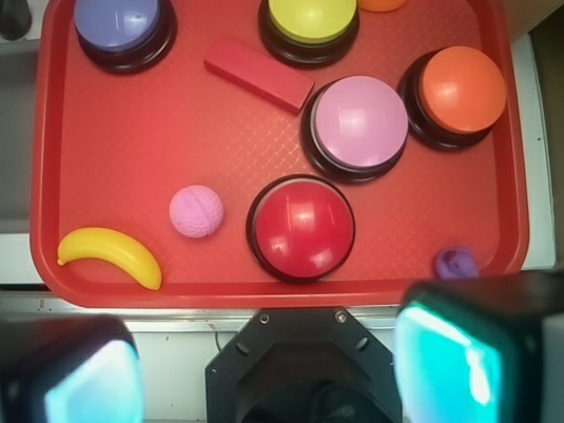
At what distance from the camera does the spot at (114, 170) appear?

Approx. 27.8 cm

Do you see a red tray anywhere? Answer yes or no.

Yes

Guess how far the spot at (279, 0) is from the lens.

Approx. 26.3 cm

